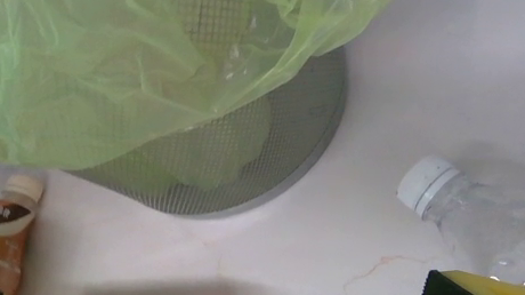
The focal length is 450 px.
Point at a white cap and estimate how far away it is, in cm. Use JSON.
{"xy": [433, 170], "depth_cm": 23.2}
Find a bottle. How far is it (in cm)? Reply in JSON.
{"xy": [503, 230], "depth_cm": 20.0}
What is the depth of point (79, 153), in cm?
19.5
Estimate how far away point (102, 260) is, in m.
0.359
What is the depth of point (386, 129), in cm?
29.9
